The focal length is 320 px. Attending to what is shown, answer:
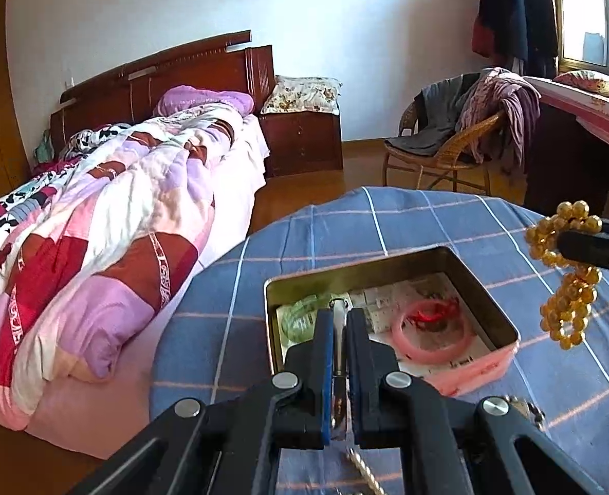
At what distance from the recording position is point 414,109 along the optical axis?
1361mm

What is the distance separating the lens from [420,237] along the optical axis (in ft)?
1.320

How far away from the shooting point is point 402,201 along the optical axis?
18.59 inches

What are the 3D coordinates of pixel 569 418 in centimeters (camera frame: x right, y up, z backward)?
(21.4, -14.7, -16.4)

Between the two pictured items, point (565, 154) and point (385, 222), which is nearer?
point (385, 222)

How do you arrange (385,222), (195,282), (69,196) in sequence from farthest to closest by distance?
(69,196) → (385,222) → (195,282)

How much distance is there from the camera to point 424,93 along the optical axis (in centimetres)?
132.1

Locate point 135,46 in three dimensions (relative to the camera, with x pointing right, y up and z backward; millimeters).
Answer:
(-1375, 1537, -1853)

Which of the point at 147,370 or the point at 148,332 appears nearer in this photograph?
the point at 147,370

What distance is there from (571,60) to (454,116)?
62.87 inches

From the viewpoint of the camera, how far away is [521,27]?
4.177ft

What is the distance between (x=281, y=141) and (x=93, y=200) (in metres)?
1.510

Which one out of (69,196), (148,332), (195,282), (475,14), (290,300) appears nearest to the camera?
(290,300)

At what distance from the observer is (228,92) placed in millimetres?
1779

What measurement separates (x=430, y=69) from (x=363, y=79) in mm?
563

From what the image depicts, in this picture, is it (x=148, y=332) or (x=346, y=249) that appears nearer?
(x=346, y=249)

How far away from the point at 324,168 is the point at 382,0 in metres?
1.385

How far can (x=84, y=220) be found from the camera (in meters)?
0.649

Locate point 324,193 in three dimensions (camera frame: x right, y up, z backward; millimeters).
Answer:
(120, 327, -1905)

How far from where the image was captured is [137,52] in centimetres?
188.5

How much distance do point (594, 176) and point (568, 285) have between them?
1654 millimetres

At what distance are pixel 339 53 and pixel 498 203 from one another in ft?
6.810

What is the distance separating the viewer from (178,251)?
603 millimetres
